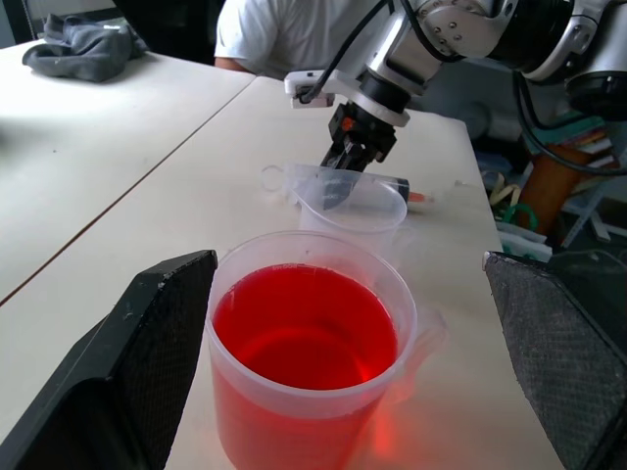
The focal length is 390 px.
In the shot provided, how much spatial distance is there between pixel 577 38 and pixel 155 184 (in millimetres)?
382

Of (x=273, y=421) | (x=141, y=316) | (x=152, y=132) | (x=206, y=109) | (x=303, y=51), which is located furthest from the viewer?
(x=303, y=51)

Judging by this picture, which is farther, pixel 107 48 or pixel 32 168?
pixel 107 48

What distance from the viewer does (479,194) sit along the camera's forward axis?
19.15 inches

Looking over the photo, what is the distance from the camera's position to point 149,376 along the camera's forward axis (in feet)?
0.21

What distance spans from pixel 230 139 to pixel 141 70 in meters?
0.26

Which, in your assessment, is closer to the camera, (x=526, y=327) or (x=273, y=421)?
(x=526, y=327)

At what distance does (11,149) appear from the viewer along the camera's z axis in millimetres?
391

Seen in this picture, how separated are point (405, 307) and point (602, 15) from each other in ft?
0.89

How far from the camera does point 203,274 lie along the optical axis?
92 millimetres

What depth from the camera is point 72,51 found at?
0.55 m

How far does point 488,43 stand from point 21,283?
0.39 meters

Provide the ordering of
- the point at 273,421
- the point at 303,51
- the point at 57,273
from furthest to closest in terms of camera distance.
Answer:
the point at 303,51, the point at 57,273, the point at 273,421

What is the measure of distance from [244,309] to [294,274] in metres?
0.03

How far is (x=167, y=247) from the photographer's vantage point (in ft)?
1.07

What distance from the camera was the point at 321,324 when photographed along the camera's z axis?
0.22 metres

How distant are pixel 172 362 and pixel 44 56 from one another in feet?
2.10

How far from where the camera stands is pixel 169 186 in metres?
0.39

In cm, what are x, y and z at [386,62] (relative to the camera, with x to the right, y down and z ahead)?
(6.1, -15.1, 32.6)

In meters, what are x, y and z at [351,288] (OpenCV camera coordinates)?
(0.019, 0.026, 0.207)

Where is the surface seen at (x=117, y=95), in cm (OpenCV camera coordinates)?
(-27.8, -20.2, 53.4)

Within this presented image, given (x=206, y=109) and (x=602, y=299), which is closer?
(x=602, y=299)

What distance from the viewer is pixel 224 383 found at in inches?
5.90
